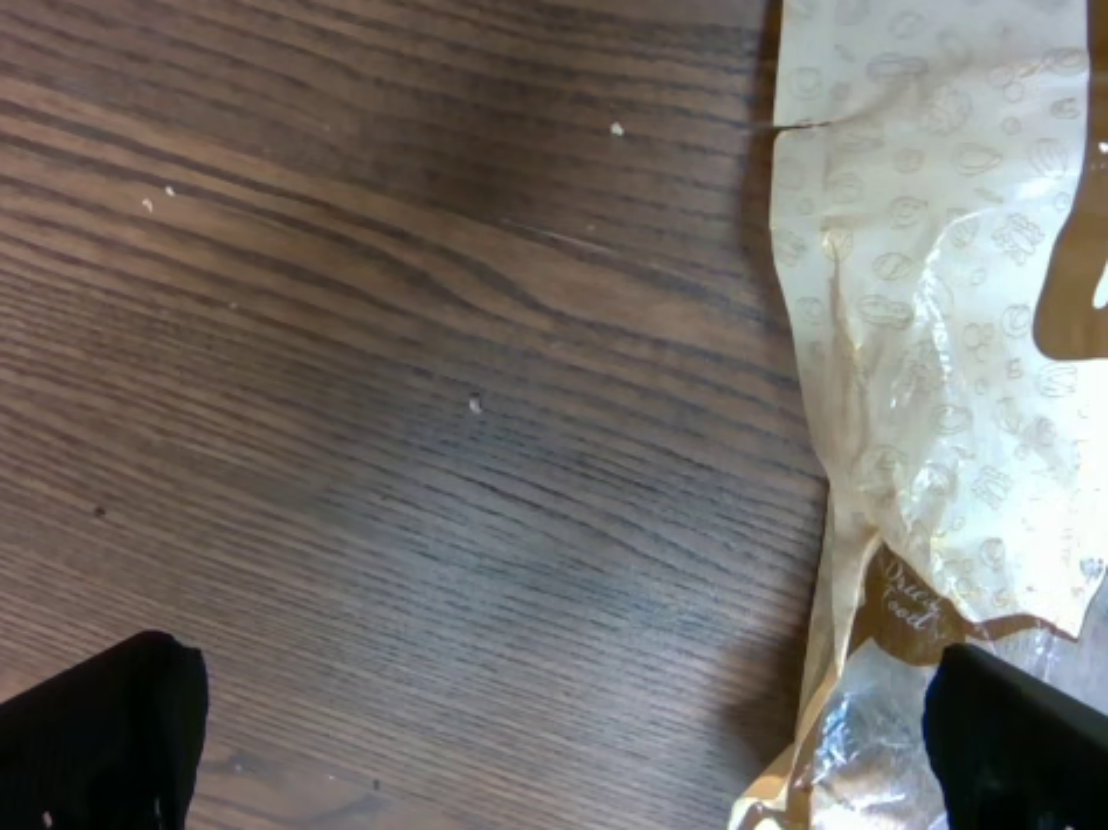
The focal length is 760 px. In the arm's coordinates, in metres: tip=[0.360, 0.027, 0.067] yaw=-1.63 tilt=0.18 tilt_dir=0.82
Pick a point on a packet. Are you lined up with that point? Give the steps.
Packet: at (1039, 153)
Where the gripper would land: (598, 451)
Error right in the picture ≈ 0.065 m
Error up in the picture ≈ 0.063 m
Picture right, in the arm's axes = (cos(yaw), sin(yaw)) = (cos(-1.63), sin(-1.63)) = (-0.059, -0.998)
Picture up, in the arm's axes = (-sin(yaw), cos(yaw)) = (0.998, -0.059)
Move = error right * picture right + error up * picture up = 0.065 * (-0.059, -0.998) + 0.063 * (0.998, -0.059) = (0.059, -0.069) m
Goal = tip + move = (0.360, 0.027) + (0.059, -0.069) = (0.419, -0.042) m
Length of the move = sqrt(0.059^2 + (-0.069)^2) = 0.091 m
Lined up (within 0.02 m)? 0.091 >= 0.02, so no
